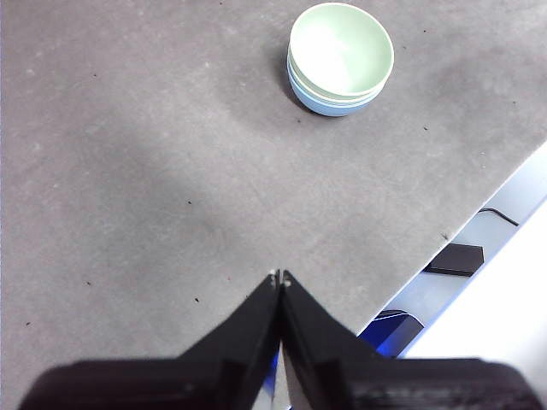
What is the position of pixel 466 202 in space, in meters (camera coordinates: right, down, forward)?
(0.255, -0.005, 0.533)

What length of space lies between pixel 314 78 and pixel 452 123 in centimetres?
21.7

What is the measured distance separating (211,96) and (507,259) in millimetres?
465

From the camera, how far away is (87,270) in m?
0.459

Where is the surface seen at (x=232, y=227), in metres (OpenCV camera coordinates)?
(-0.060, 0.028, 0.491)

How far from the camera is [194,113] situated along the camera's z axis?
55.3cm

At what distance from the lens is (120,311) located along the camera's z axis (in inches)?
17.47

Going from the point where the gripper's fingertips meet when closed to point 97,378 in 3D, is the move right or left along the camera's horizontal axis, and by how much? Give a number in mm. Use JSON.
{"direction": "left", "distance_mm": 25}

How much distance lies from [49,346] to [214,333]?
0.429 meters

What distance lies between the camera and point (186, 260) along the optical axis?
472mm

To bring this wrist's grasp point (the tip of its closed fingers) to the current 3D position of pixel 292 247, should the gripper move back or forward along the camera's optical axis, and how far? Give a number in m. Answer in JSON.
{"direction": "forward", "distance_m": 0.355}

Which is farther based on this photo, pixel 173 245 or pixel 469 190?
pixel 469 190

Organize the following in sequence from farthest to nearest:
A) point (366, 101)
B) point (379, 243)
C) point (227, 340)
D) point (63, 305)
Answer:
point (366, 101) → point (379, 243) → point (63, 305) → point (227, 340)

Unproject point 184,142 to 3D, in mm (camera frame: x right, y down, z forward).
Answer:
(-131, -87, 533)

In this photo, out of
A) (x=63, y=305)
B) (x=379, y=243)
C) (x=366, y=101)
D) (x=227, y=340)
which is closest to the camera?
(x=227, y=340)

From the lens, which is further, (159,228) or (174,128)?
(174,128)

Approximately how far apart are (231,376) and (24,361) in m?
0.466

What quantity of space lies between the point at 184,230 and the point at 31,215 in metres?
0.186

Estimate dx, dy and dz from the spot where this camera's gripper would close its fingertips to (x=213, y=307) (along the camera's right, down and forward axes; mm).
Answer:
(-77, 93, 320)

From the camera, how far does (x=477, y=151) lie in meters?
0.567

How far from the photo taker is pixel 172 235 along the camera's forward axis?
48.2 cm

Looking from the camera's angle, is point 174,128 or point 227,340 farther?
point 174,128

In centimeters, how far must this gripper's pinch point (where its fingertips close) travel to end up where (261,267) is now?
34.7

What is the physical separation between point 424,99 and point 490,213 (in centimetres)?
101.2

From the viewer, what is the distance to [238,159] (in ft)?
1.736

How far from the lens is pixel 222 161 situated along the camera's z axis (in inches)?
20.71

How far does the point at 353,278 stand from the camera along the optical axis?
1.574 feet
